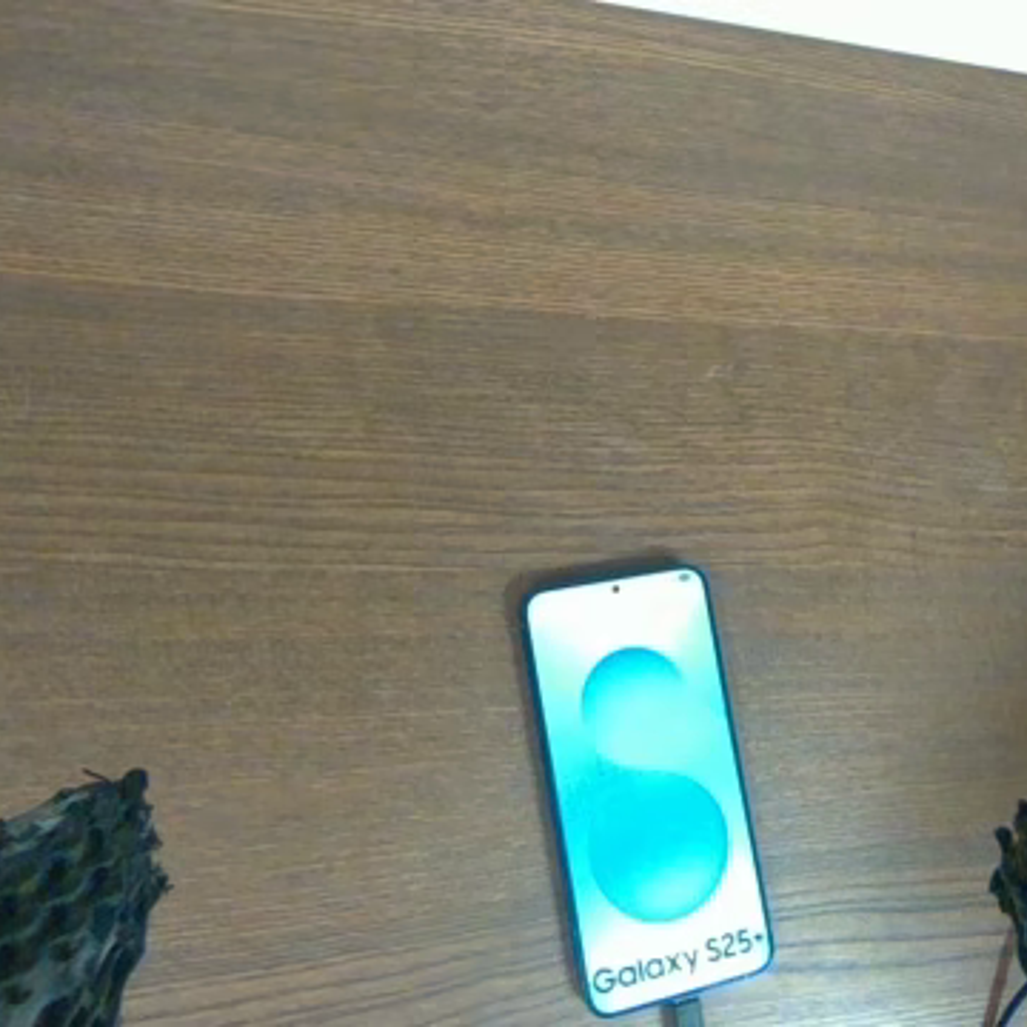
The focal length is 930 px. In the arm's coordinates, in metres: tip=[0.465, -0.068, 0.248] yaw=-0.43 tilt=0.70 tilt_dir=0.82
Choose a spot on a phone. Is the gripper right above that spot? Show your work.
Phone: pixel (626, 654)
Where the gripper would land: (411, 743)
Error right in the picture ≈ 0.078 m
Error up in the picture ≈ 0.034 m
Picture right, in the arm's axes = (cos(yaw), sin(yaw)) = (cos(-0.43), sin(-0.43)) = (0.909, -0.417)
Picture up, in the arm's axes = (-sin(yaw), cos(yaw)) = (0.417, 0.909)
Move = error right * picture right + error up * picture up = 0.078 * (0.909, -0.417) + 0.034 * (0.417, 0.909) = (0.085, -0.002) m
Target = tip + move = (0.465, -0.068) + (0.085, -0.002) = (0.550, -0.070) m
Length of the move = sqrt(0.085^2 + (-0.002)^2) = 0.085 m
Lined up (within 0.02 m)? 0.085 >= 0.02, so no
